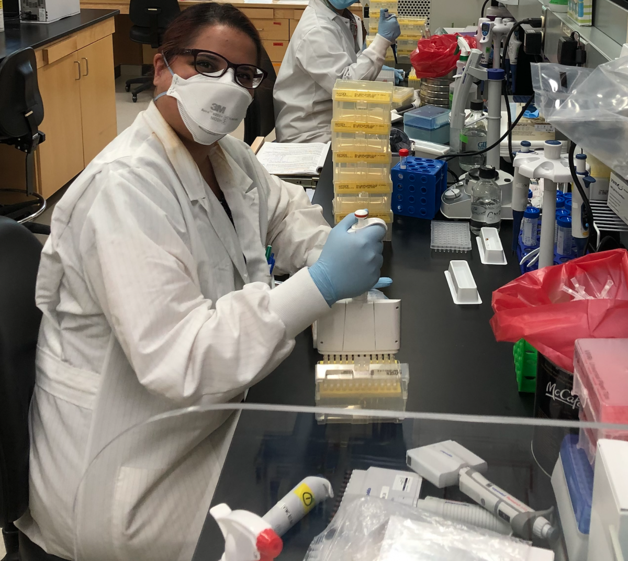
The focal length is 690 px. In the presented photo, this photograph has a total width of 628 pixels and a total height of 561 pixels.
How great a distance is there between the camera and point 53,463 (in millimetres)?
1170

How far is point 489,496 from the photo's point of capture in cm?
72

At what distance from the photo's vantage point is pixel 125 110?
5855 mm

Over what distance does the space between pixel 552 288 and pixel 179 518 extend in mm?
661

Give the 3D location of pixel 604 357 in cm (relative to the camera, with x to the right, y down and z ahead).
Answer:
(33, 9, 79)

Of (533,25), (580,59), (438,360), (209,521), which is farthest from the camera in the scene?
(533,25)

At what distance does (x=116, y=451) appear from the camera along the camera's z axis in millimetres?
848

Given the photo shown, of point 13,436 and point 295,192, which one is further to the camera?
point 295,192

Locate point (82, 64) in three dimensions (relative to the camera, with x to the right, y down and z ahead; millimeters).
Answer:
(-1390, -1301, 4133)

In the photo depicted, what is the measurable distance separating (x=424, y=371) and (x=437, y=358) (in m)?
0.06

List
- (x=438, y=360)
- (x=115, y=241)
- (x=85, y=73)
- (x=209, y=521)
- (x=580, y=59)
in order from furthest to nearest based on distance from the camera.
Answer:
(x=85, y=73) > (x=580, y=59) > (x=438, y=360) > (x=115, y=241) > (x=209, y=521)

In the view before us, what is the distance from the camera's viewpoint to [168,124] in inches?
50.0

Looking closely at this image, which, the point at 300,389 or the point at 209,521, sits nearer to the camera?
the point at 209,521

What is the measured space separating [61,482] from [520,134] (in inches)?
65.5

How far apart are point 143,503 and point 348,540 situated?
1.69 feet

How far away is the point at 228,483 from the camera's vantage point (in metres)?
0.78

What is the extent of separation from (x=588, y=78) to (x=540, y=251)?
334mm

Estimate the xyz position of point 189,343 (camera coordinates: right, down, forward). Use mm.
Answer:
(-186, 94, 1026)

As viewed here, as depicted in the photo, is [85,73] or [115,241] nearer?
[115,241]

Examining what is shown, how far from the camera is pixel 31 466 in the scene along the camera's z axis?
1.19m

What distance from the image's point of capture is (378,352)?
1.11m

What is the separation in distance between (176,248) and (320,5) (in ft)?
7.53

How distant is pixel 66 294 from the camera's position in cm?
117
